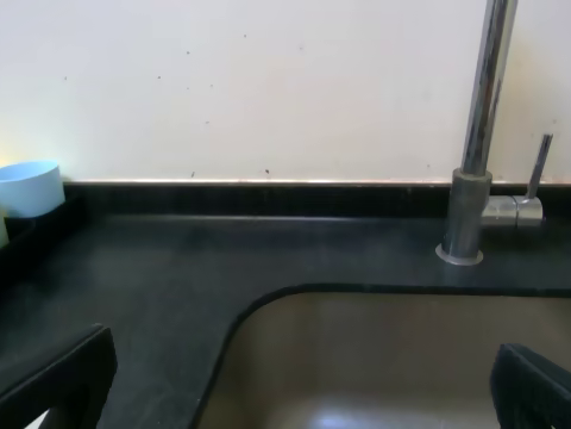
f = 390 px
Question: Where is the faucet left-right relative to the gripper fingers, and how far?
Answer: right by 16.7 cm

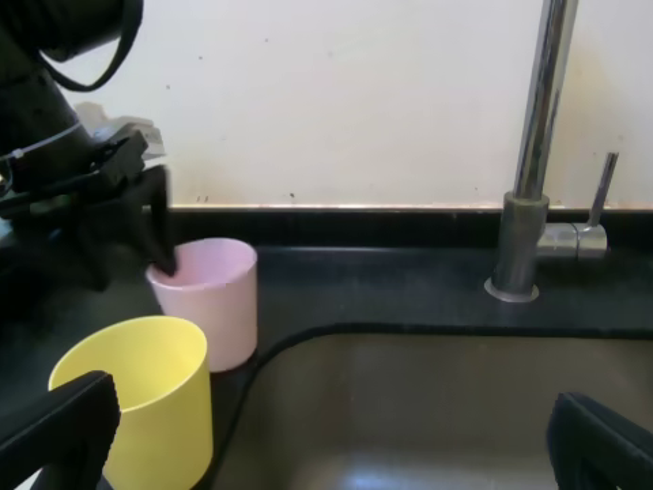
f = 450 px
Question: Where is the pink cup at pixel (206, 297) left-right relative to the gripper fingers, and how far?
Answer: left by 8.8 cm

